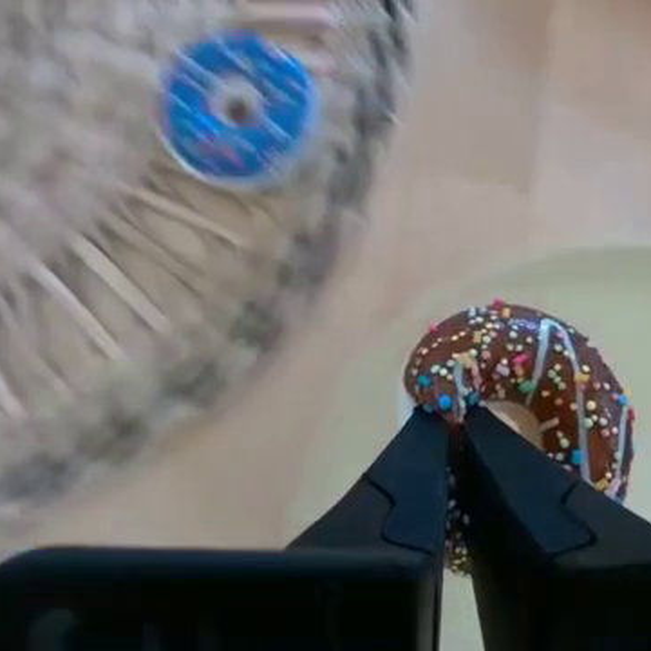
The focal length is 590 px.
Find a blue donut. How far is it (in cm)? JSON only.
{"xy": [241, 87], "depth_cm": 21.3}
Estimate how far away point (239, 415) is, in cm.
20.4
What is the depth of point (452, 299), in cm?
21.5
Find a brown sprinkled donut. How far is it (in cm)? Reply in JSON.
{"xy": [500, 353], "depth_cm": 10.9}
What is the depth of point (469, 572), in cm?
8.0
